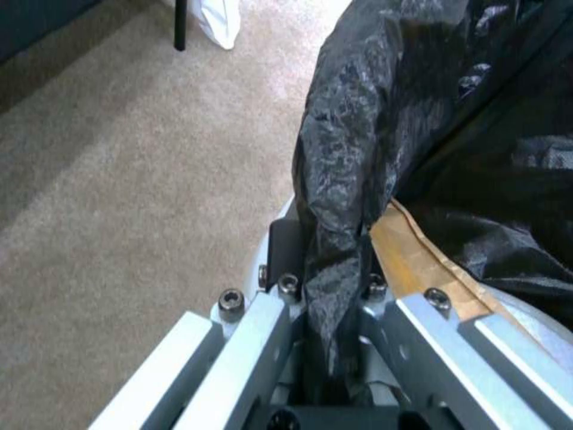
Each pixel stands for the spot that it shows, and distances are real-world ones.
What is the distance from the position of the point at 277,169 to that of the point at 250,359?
0.577 metres

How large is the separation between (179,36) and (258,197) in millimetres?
353

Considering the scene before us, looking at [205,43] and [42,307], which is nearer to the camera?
[42,307]

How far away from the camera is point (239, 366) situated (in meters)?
0.069

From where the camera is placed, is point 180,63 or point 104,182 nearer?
point 104,182

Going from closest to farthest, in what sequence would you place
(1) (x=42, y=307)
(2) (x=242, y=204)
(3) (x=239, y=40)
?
(1) (x=42, y=307)
(2) (x=242, y=204)
(3) (x=239, y=40)

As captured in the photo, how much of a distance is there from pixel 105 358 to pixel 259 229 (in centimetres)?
28.6

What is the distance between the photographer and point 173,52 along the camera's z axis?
2.230 ft

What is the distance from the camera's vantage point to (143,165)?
0.530m

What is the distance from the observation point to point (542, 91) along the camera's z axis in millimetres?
175

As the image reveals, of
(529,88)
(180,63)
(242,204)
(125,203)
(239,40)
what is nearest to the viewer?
(529,88)

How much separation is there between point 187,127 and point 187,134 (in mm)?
15

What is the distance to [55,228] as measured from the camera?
434mm

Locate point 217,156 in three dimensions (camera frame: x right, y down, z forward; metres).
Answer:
(-0.140, -0.089, 0.599)

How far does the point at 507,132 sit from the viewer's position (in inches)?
7.57

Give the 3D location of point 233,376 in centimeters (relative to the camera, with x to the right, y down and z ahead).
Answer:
(-1.2, 2.8, 6.6)

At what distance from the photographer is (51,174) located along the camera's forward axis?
464 mm

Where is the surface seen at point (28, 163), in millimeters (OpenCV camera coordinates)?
(-409, -61, 460)

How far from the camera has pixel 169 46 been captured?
684 millimetres

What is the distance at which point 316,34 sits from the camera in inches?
36.41

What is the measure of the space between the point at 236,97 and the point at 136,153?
253 millimetres

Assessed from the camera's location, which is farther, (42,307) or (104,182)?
(104,182)

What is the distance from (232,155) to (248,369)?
56.7 centimetres
